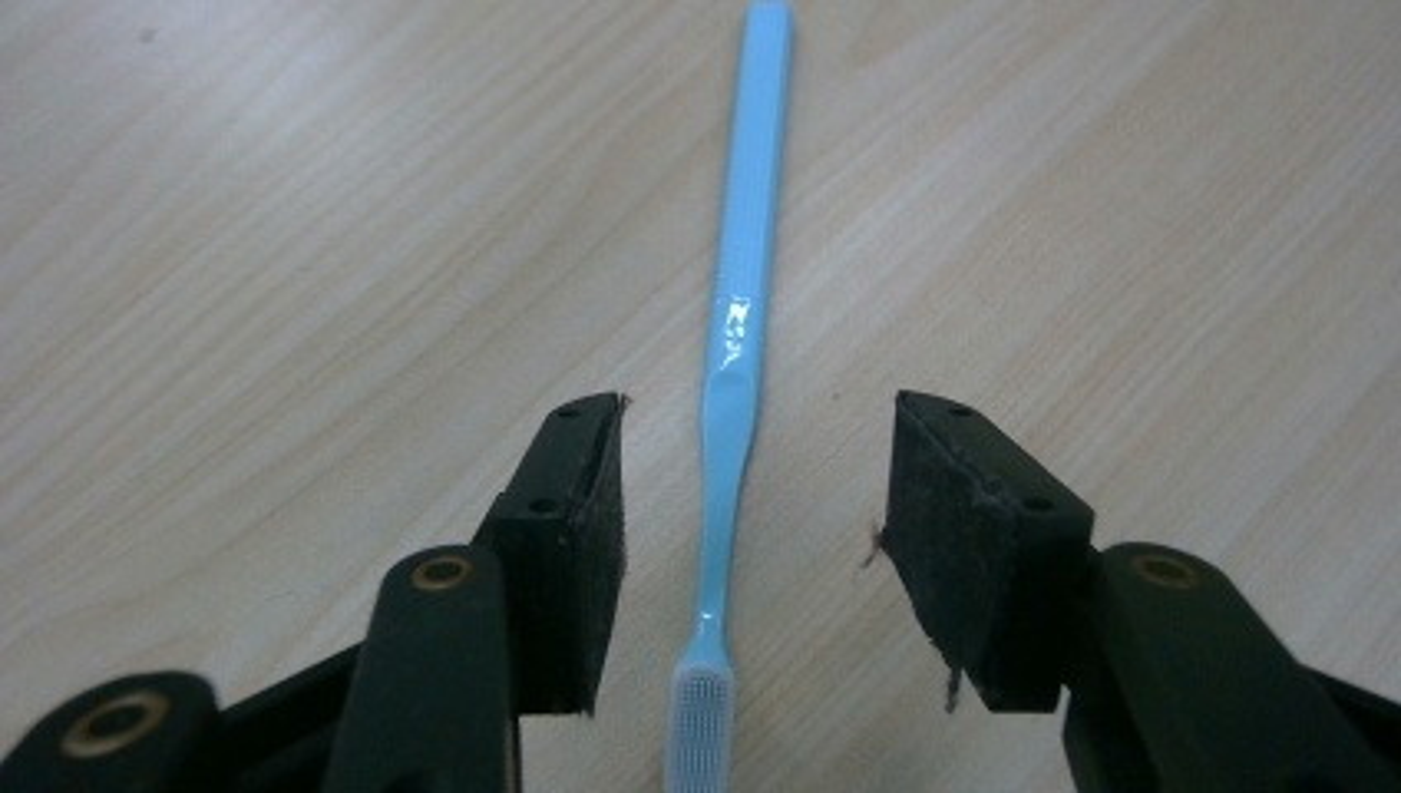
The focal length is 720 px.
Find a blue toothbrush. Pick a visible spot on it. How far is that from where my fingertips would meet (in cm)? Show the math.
Where the fingertips would meet: at (761, 443), depth ≈ 11.4 cm
Blue toothbrush: at (728, 381), depth ≈ 15.5 cm
Ahead = object depth - fingertip depth = 15.5 - 11.4 = 4.1 cm
Right of the fingertips ≈ -0.4 cm
Down from the fingertips ≈ -1.1 cm
Total distance = √(ahead² + right² + down²) = √(4.1² + (-0.4)² + (-1.1)²) = 4.3 cm
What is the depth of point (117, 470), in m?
0.165
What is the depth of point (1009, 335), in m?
0.155
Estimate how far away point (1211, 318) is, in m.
0.152
